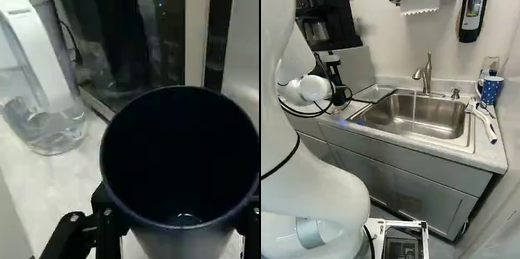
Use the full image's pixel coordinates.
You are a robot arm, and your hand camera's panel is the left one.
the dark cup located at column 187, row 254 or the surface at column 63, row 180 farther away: The surface at column 63, row 180.
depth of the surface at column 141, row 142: 0.141 m.
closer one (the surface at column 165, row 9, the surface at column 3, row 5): The surface at column 165, row 9.
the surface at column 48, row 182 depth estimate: 0.361 m.
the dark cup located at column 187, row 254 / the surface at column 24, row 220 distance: 0.286 m.
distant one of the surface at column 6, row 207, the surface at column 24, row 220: The surface at column 6, row 207.
